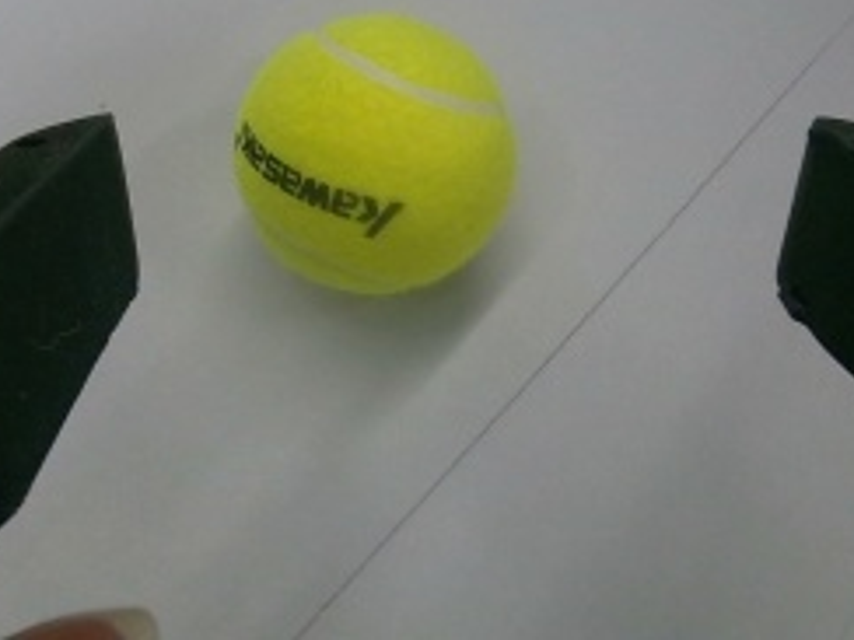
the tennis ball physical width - 6.1 cm
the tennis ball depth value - 15.3 cm
